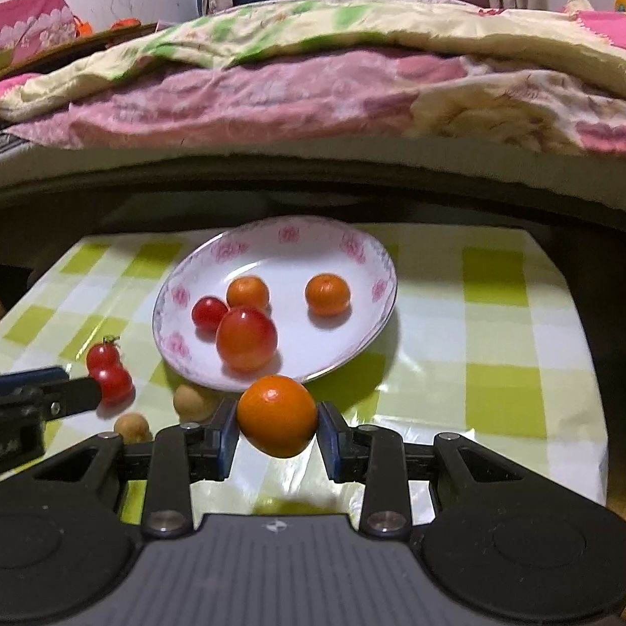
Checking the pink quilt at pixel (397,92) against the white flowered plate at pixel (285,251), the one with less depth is the pink quilt.
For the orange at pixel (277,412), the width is 1.2 inches.
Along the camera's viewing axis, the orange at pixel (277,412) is 5.0 inches out.
